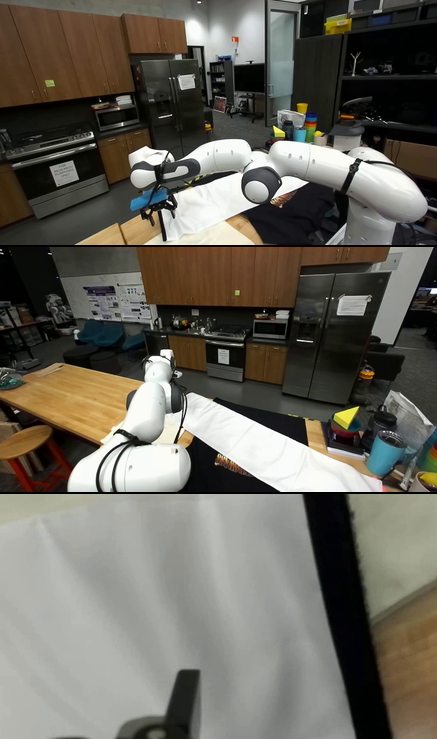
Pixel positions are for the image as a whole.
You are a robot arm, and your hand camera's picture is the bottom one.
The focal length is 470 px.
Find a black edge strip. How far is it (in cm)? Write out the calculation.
Location: (348, 620)
Endpoints: (330, 630), (369, 623)
Size in the image = sqrt((369 - 330)^2 + (630 - 623)^2) = 40 px
True size: about 1.5 cm
Depth = focal length * true size / size in the image = 470 * 1.5 / 40 = 17.6 cm
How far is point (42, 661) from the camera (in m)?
0.216
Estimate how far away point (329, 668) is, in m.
0.193
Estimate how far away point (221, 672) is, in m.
0.202
